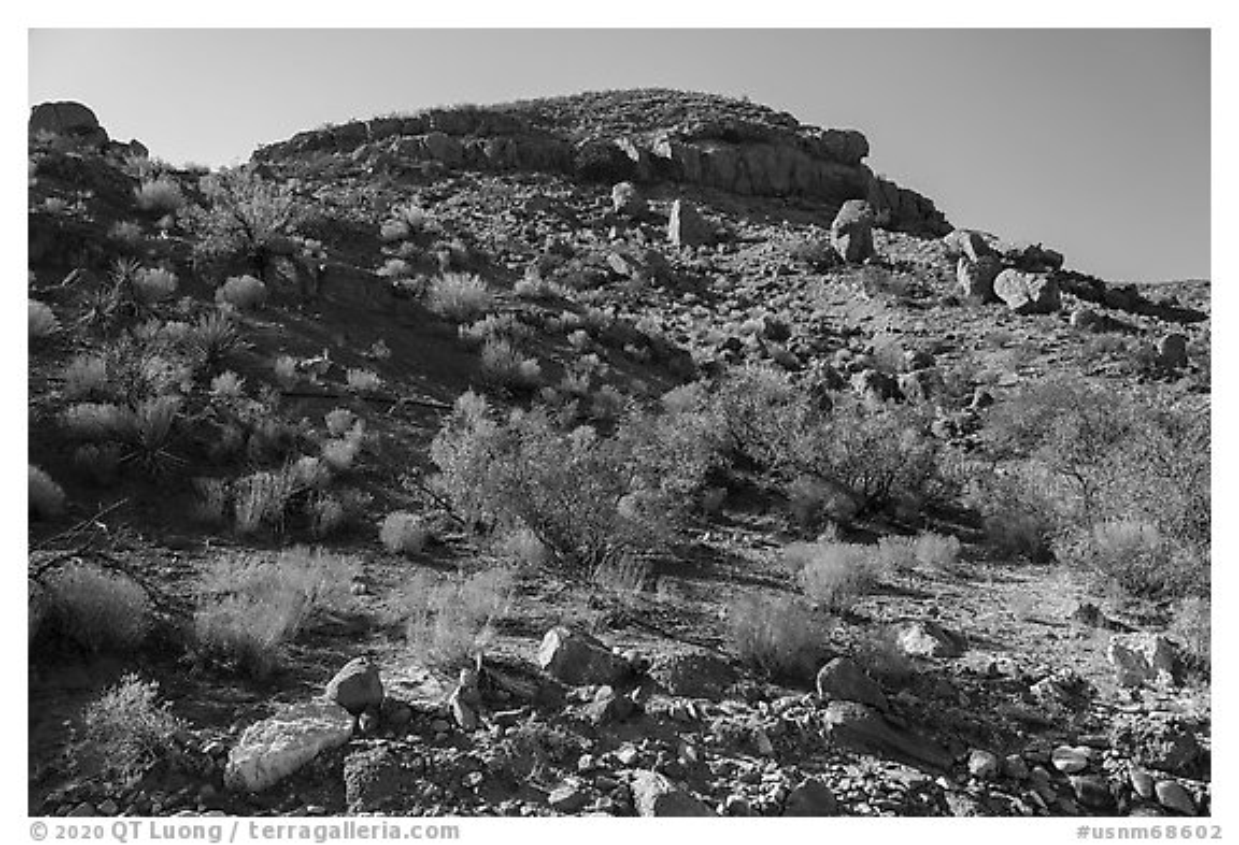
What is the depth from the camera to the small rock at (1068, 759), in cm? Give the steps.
Opposite edges: (1050, 759), (1091, 759)
True size across the view ≈ 27.0 cm
Size in the image = 1091 - 1050 = 41 px
Focal length ≈ 810 px
Depth = focal length · true size / size in the image = 810 · 27.0 / 41 = 533.4 cm
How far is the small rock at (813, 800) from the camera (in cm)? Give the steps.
Opposite edges: (782, 807), (838, 807)
True size across the view ≈ 33.6 cm
Size in the image = 838 - 782 = 56 px
Depth = focal length · true size / size in the image = 810 · 33.6 / 56 = 486.0 cm
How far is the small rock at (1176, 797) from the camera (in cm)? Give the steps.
Opposite edges: (1155, 790), (1196, 806)
True size across the view ≈ 27.9 cm
Size in the image = √((1196 - 1155)² + (806 - 790)²) = 44 px
Depth = focal length · true size / size in the image = 810 · 27.9 / 44 = 513.6 cm
